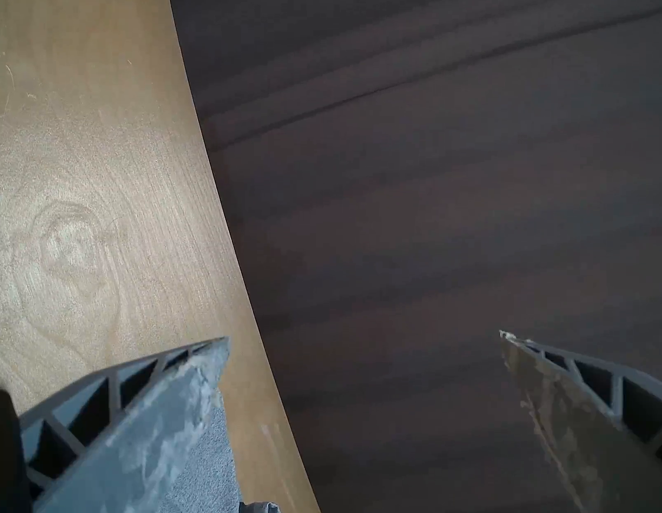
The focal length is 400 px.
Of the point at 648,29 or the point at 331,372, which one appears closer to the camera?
the point at 648,29

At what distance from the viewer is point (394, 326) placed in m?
0.94

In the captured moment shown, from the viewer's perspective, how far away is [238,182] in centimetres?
98.1

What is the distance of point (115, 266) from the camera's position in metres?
0.29

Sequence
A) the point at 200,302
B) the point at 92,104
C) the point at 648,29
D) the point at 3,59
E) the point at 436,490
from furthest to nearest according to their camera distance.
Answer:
the point at 436,490
the point at 648,29
the point at 200,302
the point at 92,104
the point at 3,59

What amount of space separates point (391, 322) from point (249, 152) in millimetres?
527

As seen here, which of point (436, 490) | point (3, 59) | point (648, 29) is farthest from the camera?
point (436, 490)

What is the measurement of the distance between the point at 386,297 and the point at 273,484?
0.58 m

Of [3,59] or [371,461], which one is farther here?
[371,461]

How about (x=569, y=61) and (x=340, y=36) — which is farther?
(x=340, y=36)

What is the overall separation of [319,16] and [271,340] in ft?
2.57

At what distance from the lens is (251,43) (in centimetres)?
90.1

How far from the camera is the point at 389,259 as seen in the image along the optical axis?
0.91 m

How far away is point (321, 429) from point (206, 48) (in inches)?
39.07

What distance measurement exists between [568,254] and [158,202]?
795 mm

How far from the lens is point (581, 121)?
0.74 meters

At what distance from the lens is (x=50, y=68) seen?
0.844 ft

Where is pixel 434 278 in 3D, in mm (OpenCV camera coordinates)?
(230, 52, 889)

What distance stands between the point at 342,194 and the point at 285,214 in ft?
0.49

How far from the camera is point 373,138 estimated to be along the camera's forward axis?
86.8cm

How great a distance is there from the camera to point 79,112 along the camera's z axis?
27.8 cm

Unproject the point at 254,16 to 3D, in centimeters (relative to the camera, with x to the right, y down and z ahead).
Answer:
(-18.4, -55.4, 88.5)

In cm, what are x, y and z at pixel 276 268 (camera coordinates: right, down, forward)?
(-13.6, 2.9, 99.8)
